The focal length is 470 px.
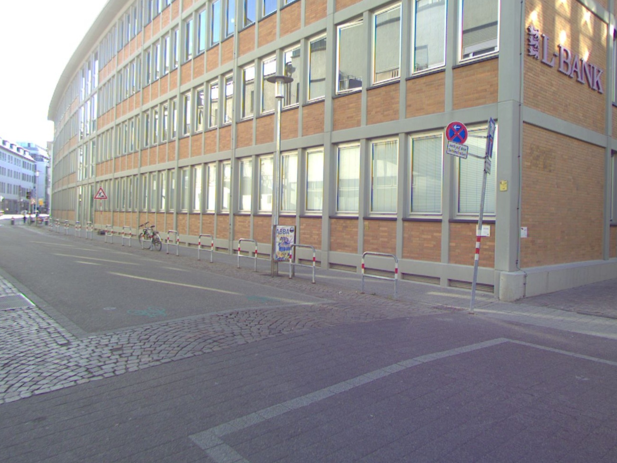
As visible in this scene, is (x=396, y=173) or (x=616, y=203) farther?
(x=616, y=203)

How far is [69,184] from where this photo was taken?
138 ft

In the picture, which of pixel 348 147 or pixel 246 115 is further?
pixel 246 115

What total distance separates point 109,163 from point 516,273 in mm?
27176

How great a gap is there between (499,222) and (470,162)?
146 centimetres

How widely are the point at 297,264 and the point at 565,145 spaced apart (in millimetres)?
7451

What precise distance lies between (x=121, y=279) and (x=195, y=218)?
9935 millimetres

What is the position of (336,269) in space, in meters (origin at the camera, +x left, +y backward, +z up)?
(-0.74, -12.73, -0.97)

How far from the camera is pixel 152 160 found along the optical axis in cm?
2345

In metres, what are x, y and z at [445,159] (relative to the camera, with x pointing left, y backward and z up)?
(-3.00, -10.28, 1.52)

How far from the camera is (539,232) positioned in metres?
10.0

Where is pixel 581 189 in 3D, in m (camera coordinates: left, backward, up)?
(-6.62, -11.49, 0.99)

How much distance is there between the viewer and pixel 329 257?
13.0 meters

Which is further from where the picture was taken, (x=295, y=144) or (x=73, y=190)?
(x=73, y=190)

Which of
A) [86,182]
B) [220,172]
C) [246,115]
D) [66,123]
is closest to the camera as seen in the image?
[246,115]

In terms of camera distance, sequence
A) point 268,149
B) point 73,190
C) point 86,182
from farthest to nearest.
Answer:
point 73,190, point 86,182, point 268,149

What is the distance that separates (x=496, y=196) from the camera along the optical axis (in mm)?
9546

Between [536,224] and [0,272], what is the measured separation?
39.0 ft

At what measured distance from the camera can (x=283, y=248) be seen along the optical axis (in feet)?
38.5

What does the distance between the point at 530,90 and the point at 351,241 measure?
541 cm

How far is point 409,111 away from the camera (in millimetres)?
10943

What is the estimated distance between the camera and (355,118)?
12.3 meters

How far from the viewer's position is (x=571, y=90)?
10.9 metres
